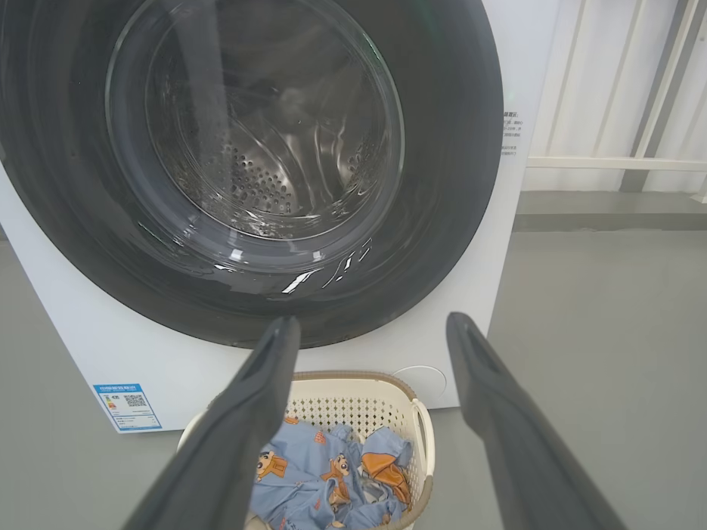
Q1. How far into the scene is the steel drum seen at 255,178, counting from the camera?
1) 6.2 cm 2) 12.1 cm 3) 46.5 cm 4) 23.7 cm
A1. 3

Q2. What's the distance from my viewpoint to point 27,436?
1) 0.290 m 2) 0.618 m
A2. 2

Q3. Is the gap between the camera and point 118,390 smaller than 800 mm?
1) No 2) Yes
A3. 2

